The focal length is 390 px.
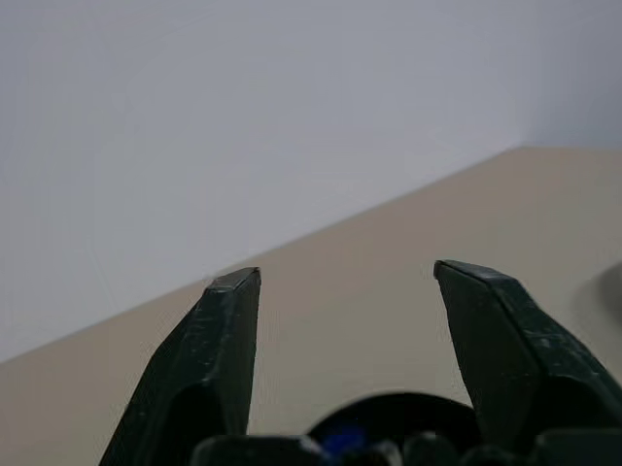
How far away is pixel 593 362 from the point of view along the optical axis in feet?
0.197

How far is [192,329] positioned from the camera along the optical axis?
0.067m

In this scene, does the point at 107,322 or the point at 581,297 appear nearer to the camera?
the point at 581,297

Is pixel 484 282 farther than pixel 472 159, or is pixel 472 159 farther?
pixel 472 159

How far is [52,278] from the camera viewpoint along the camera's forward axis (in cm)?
49.9

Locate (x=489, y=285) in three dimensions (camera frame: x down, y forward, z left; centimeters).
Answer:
(1.0, 7.5, -3.5)

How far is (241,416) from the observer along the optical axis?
7.0 centimetres

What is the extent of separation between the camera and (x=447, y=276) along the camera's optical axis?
96mm

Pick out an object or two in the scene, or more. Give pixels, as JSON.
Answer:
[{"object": "marker cap", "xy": [341, 440]}]

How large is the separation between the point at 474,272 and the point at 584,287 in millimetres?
335

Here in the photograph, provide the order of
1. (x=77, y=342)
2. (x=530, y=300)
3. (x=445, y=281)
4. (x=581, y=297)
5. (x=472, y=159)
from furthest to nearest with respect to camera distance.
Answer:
(x=472, y=159) > (x=77, y=342) > (x=581, y=297) > (x=445, y=281) > (x=530, y=300)

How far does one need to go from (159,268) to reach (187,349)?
1.758 ft

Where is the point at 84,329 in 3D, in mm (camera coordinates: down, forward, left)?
(128, 508, 305)

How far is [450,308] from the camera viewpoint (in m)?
0.096

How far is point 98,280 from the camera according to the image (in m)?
0.524

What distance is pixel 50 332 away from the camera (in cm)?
51.5

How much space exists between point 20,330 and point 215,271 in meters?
0.264
